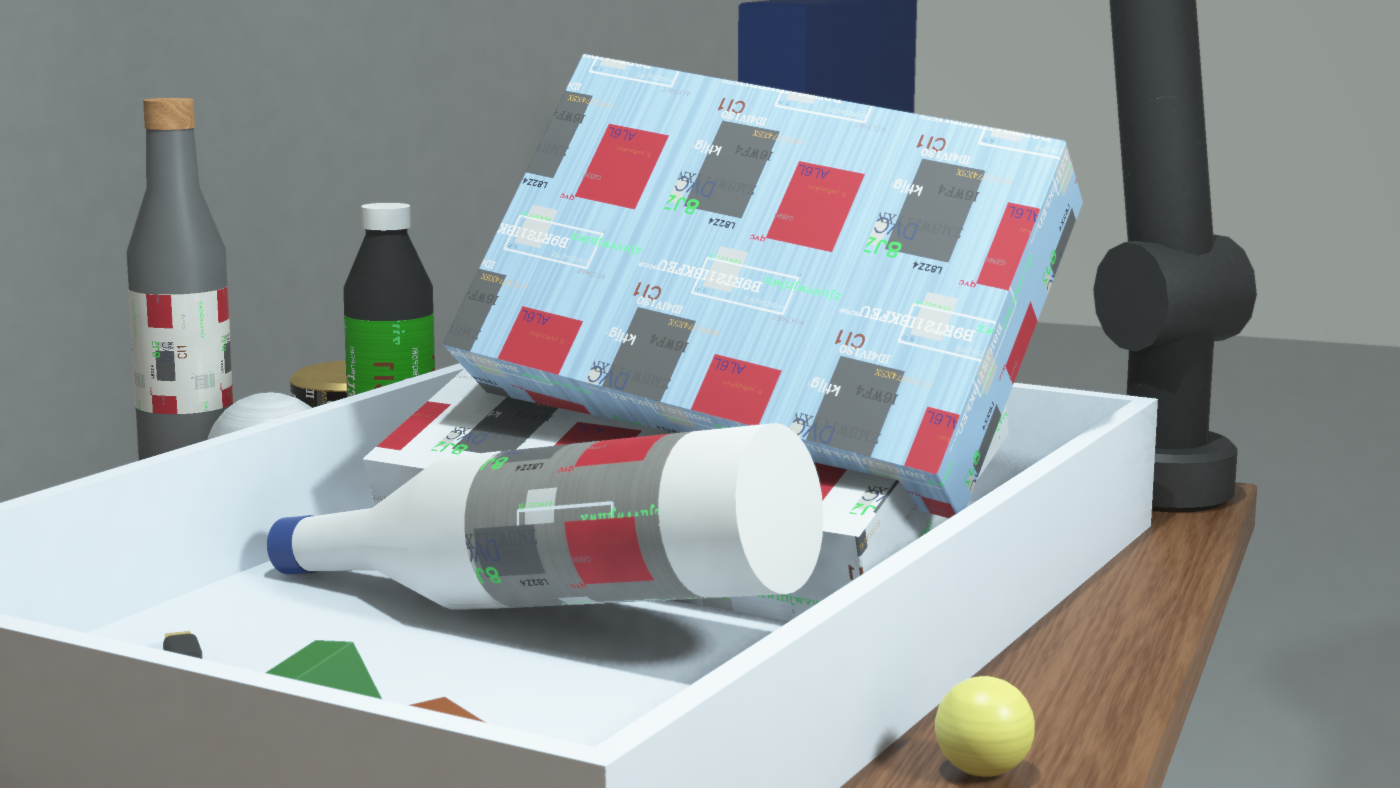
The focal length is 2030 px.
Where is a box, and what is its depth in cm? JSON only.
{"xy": [773, 270], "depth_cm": 103.1}
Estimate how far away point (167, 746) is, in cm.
73.4
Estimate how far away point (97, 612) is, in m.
0.979
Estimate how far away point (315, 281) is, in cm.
411.6
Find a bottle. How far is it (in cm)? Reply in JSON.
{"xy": [176, 292], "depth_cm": 124.2}
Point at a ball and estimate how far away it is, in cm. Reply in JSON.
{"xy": [984, 726], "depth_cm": 79.9}
